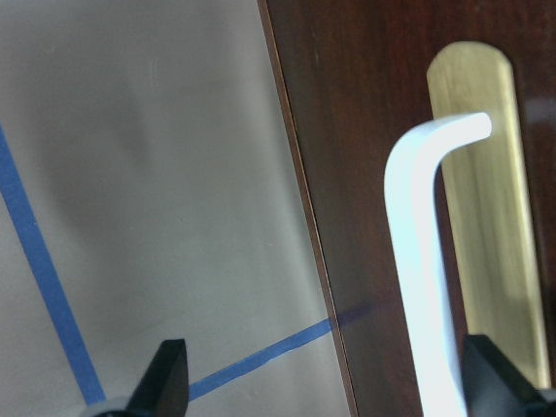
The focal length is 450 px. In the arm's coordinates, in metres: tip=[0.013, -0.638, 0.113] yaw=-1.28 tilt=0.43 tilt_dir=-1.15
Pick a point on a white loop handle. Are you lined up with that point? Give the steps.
White loop handle: at (420, 272)
Spot straight below the gripper: (224, 271)
Gap right in the image: about 0.010 m
Gap up in the image: about 0.034 m
Image right, in the arm's axes = (cos(yaw), sin(yaw)) = (cos(-1.28), sin(-1.28)) = (0.287, -0.958)
Image up, in the arm's axes = (-sin(yaw), cos(yaw)) = (0.958, 0.287)
Move = gap right * image right + gap up * image up = 0.010 * (0.287, -0.958) + 0.034 * (0.958, 0.287) = (0.035, 0.000) m
Target = tip + move = (0.013, -0.638) + (0.035, 0.000) = (0.048, -0.638) m
Distance to move = sqrt(0.035^2 + 0.000^2) = 0.035 m
Lined up (within 0.02 m)? 0.035 >= 0.02, so no
